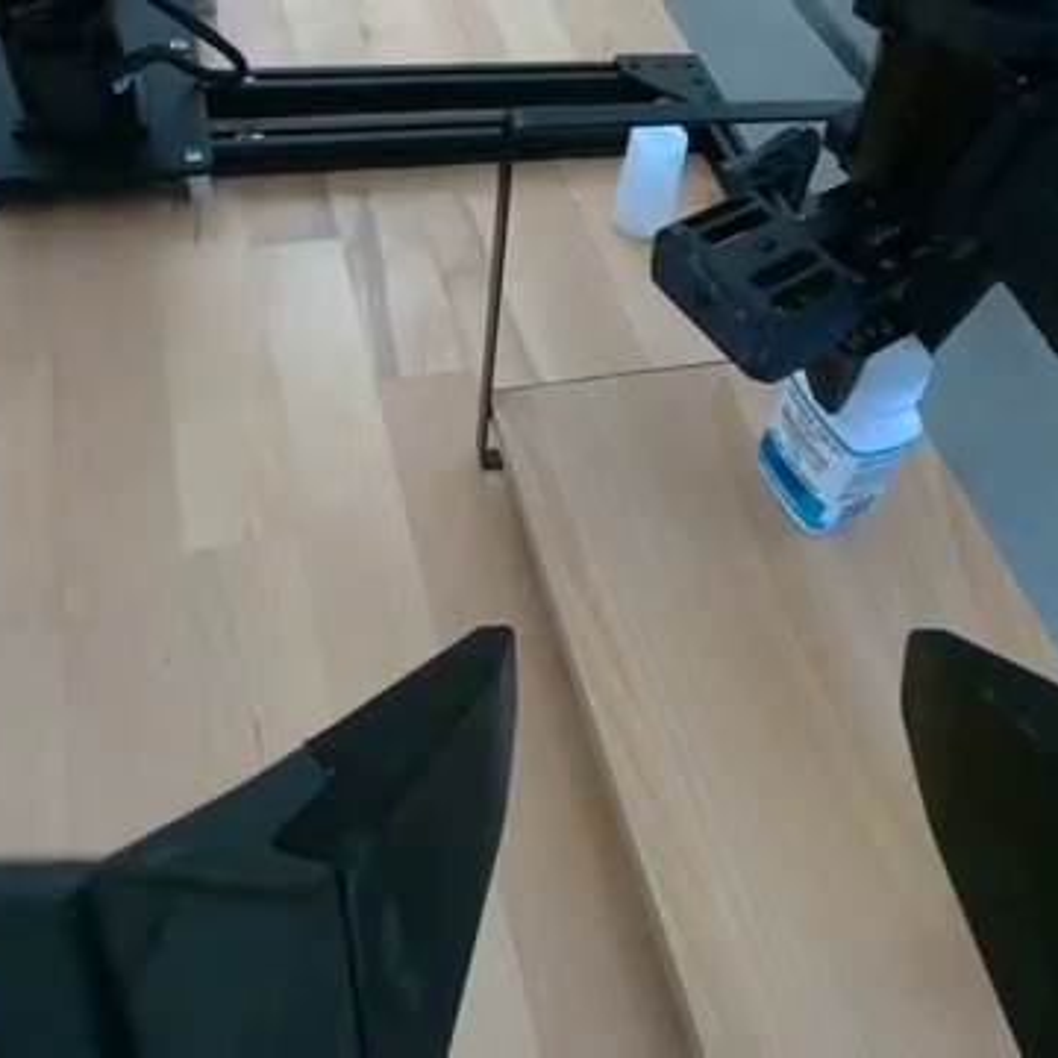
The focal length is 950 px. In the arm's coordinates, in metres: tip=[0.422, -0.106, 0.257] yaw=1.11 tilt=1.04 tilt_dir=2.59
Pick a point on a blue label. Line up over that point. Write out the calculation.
Blue label: pixel (833, 456)
Going straight down, the gripper lands: below the image
Error right in the image: about 0.103 m
Error up in the image: about 0.199 m
Image right, in the arm's axes = (cos(yaw), sin(yaw)) = (cos(1.11), sin(1.11)) = (0.445, 0.896)
Image up, in the arm's axes = (-sin(yaw), cos(yaw)) = (-0.896, 0.445)
Move = error right * image right + error up * image up = 0.103 * (0.445, 0.896) + 0.199 * (-0.896, 0.445) = (-0.132, 0.181) m
Target = tip + move = (0.422, -0.106) + (-0.132, 0.181) = (0.290, 0.075) m
Distance to move = sqrt((-0.132)^2 + 0.181^2) = 0.224 m
Lined up to begin with (within 0.02 m)? 0.224 >= 0.02, so no
